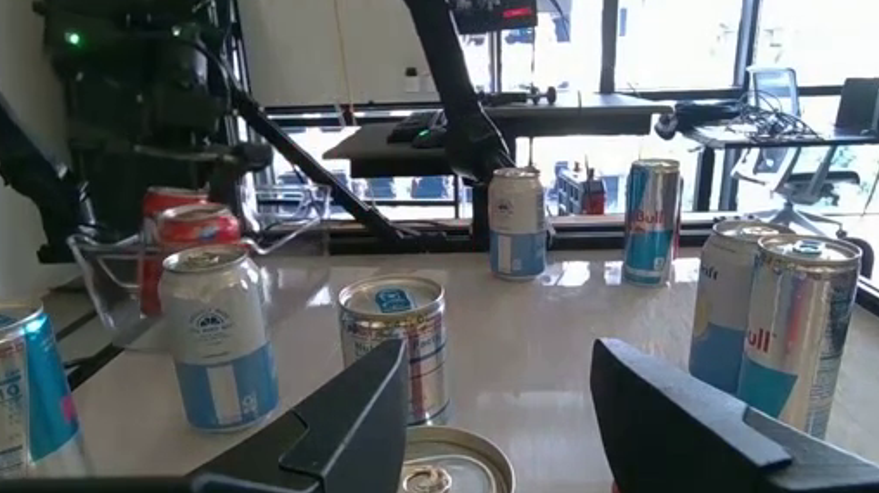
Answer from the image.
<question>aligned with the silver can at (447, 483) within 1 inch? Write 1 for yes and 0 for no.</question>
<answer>0</answer>
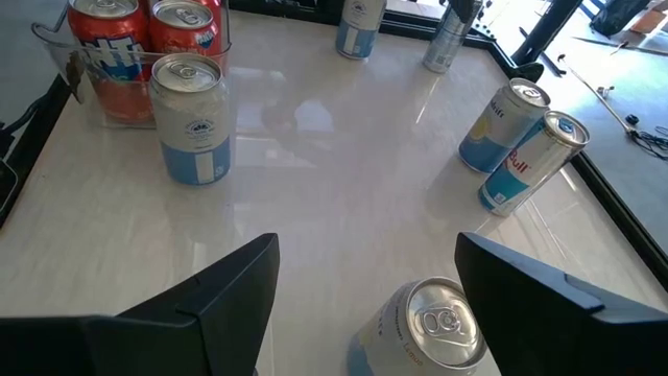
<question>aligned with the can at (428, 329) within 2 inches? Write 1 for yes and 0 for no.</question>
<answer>0</answer>
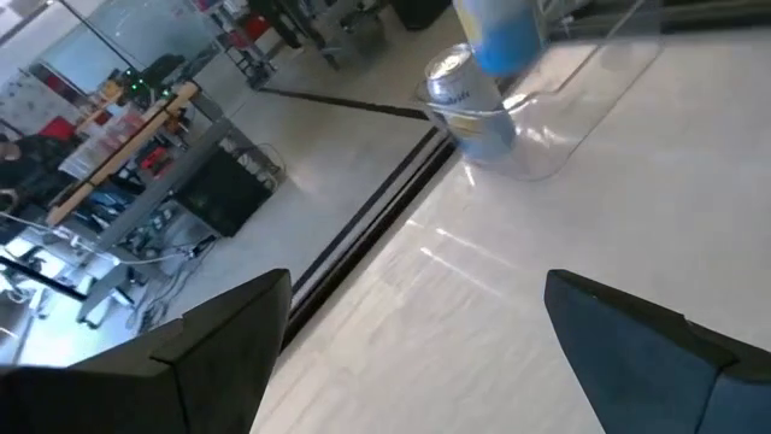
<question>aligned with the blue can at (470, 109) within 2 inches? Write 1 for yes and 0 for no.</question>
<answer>0</answer>
